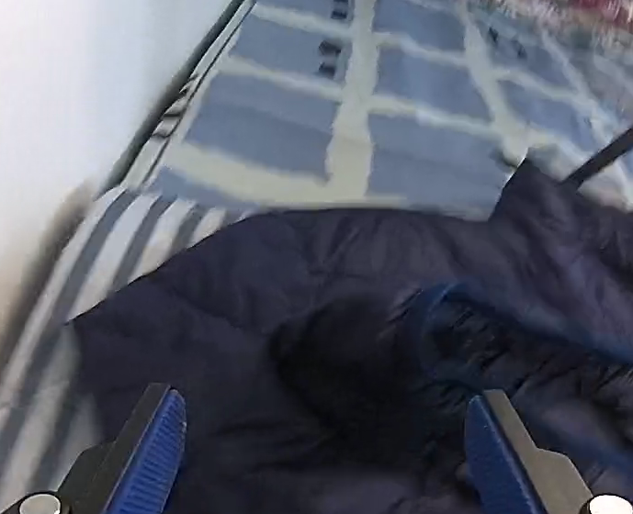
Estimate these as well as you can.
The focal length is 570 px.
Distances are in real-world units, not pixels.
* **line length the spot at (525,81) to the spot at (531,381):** 484 millimeters
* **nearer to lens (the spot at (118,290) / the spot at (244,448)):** the spot at (244,448)
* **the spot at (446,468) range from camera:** 226 millimeters
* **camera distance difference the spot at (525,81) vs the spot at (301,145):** 211 millimeters
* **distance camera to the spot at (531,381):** 274 millimeters
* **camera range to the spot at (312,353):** 249 millimeters
